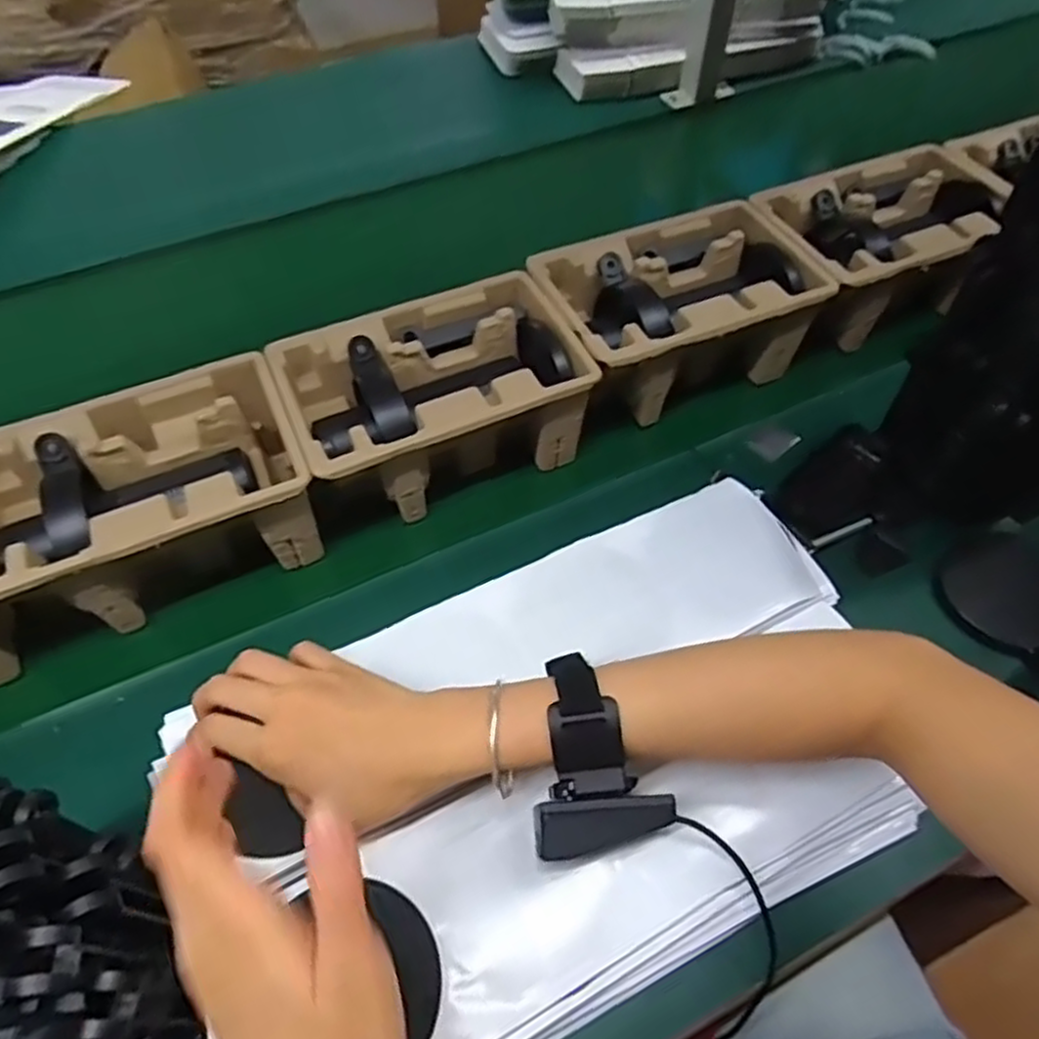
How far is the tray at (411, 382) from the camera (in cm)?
59.3
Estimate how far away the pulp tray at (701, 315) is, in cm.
65.0
